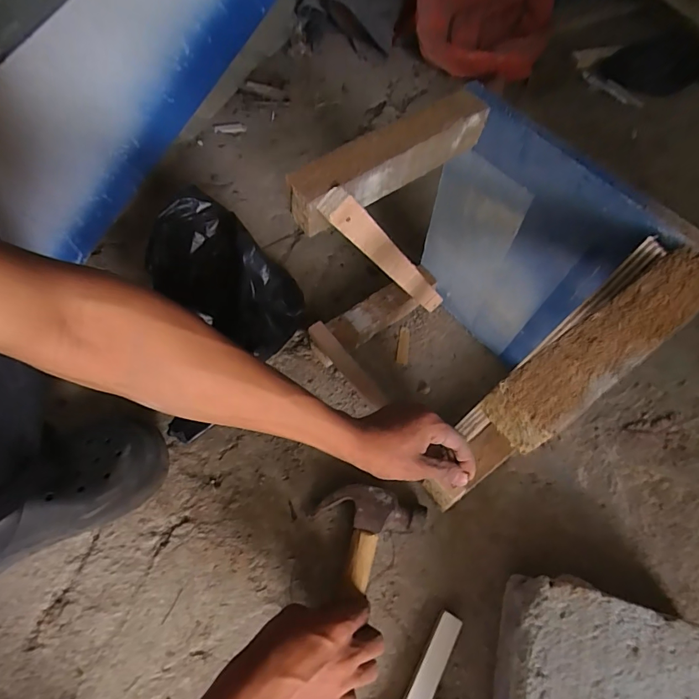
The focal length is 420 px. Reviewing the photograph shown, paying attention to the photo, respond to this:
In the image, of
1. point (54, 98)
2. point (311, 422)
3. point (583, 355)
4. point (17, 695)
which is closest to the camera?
point (583, 355)

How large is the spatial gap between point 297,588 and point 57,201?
618mm

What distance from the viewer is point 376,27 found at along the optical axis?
1007 millimetres

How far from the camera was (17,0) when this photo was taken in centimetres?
57.6

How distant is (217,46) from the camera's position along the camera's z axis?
0.757 meters

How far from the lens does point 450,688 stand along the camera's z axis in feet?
1.347

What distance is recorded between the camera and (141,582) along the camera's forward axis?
458 millimetres

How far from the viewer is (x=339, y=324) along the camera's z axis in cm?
57.1

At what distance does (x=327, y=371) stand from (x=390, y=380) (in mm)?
88

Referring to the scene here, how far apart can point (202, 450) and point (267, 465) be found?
0.275 feet

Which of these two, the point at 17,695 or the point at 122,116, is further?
the point at 122,116

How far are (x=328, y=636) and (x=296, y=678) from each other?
0.037 meters

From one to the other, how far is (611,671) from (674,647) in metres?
0.063

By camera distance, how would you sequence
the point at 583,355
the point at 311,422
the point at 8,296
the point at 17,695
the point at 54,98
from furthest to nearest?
the point at 54,98 → the point at 17,695 → the point at 311,422 → the point at 583,355 → the point at 8,296

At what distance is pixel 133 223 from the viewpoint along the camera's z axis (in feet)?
2.175

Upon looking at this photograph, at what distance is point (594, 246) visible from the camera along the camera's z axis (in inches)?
14.66

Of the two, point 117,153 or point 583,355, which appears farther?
point 117,153

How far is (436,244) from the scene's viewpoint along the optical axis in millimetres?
570

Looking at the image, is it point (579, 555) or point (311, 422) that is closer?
point (311, 422)

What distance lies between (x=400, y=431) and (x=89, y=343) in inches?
10.34

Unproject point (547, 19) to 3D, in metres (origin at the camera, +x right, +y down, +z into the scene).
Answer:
(0.481, -0.804, 1.031)

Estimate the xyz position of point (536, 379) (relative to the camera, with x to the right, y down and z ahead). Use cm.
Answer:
(11.1, 1.7, 25.0)

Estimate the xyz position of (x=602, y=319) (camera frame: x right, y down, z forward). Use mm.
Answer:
(162, -19, 271)
